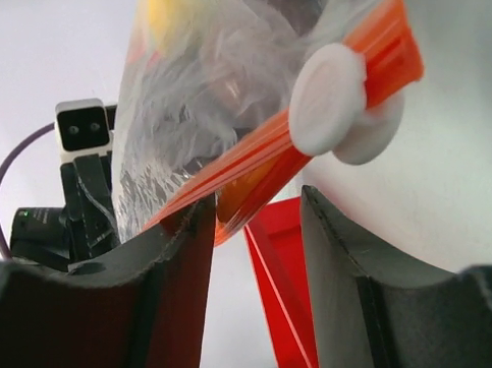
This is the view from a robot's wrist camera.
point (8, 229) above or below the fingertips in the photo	Below.
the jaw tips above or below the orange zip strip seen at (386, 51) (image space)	Below.
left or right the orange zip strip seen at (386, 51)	Right.
